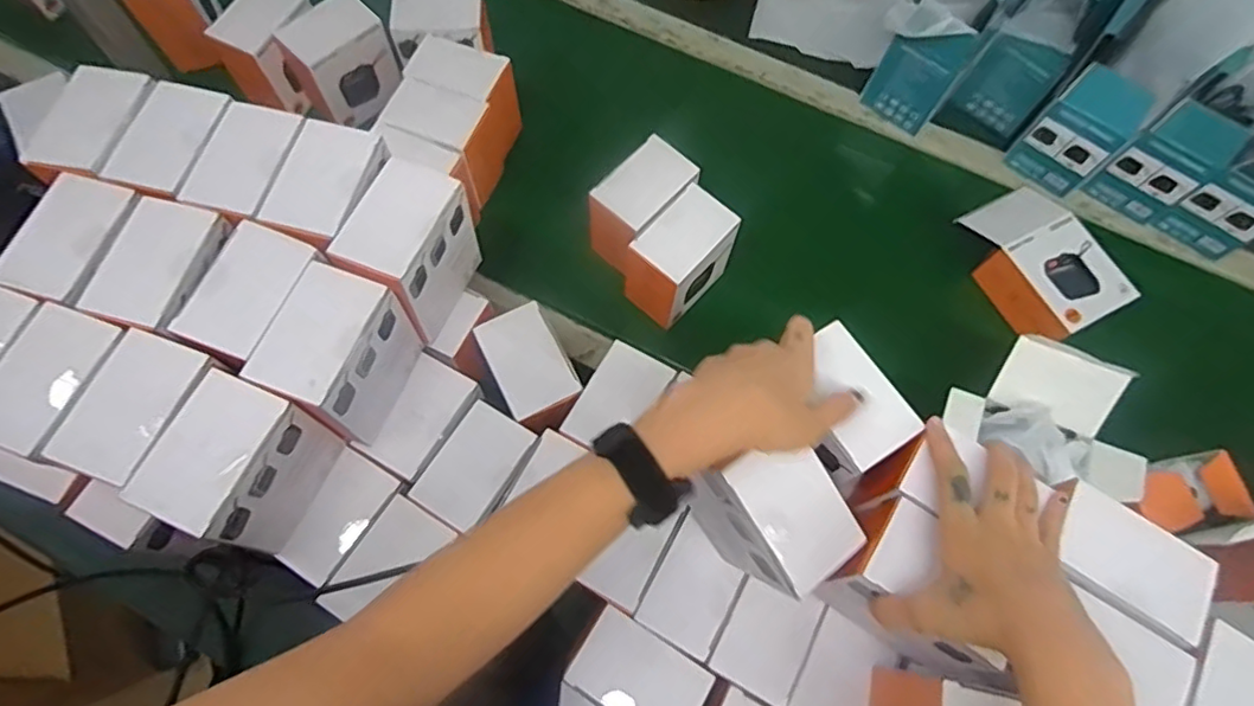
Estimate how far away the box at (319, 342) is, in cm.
51.2
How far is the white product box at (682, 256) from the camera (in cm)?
67.2
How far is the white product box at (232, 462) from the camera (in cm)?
47.8
